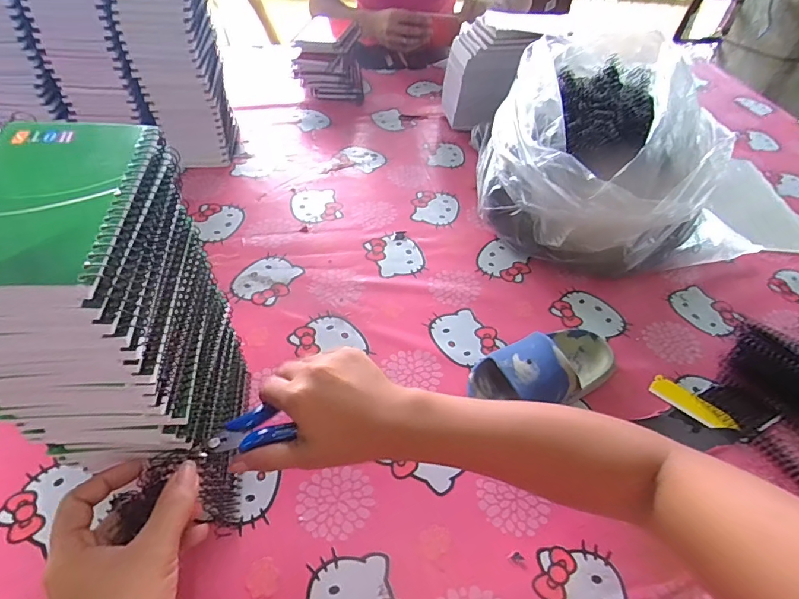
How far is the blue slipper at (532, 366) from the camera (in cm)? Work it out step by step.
Edge pixels: (473, 366), (614, 366)
Actual size across the view ~ 14.7 cm
Size in the image = 614 - 473 = 141 px
Focal length ~ 460 px
Depth = focal length * actual size / size in the image = 460 * 14.7 / 141 = 48.0 cm
